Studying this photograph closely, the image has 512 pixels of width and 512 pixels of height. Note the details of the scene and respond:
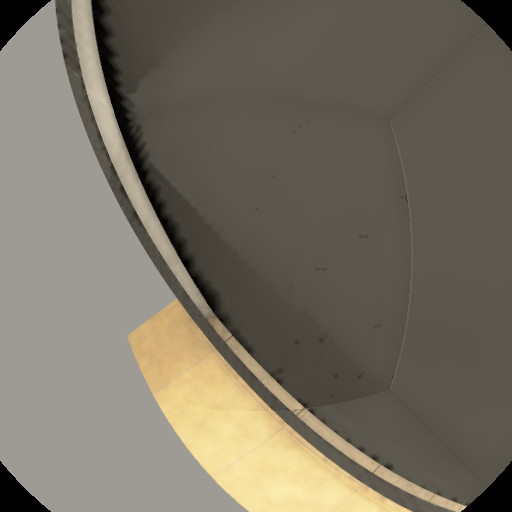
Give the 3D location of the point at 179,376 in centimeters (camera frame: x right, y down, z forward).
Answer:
(-45.5, 71.6, 96.2)

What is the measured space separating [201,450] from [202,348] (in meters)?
0.634

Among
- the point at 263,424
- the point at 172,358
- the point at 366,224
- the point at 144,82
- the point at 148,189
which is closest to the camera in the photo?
the point at 366,224

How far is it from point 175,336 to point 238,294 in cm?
110.3

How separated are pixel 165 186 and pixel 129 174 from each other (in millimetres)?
389

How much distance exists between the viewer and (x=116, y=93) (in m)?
0.235

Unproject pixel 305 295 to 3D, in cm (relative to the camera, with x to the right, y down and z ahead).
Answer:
(3.3, 2.6, 12.8)

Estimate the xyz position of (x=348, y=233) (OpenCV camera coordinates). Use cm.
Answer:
(3.6, -0.9, 7.1)

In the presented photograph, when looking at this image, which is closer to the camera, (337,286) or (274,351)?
(337,286)

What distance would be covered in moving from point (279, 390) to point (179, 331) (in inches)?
28.65

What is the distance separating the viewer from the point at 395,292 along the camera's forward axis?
65mm

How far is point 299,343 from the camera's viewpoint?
7.83 inches

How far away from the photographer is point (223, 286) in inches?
13.56

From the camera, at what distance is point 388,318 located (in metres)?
0.075

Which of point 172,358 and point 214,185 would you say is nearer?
point 214,185

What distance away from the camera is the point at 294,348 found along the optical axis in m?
0.227

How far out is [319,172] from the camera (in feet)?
0.214

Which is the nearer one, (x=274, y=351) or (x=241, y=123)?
(x=241, y=123)

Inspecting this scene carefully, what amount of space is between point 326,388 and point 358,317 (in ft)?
0.711

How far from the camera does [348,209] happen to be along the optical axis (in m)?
0.065

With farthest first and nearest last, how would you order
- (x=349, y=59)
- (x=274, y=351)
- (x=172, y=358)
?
1. (x=172, y=358)
2. (x=274, y=351)
3. (x=349, y=59)

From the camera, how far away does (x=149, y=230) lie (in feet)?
2.190

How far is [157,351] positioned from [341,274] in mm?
1352
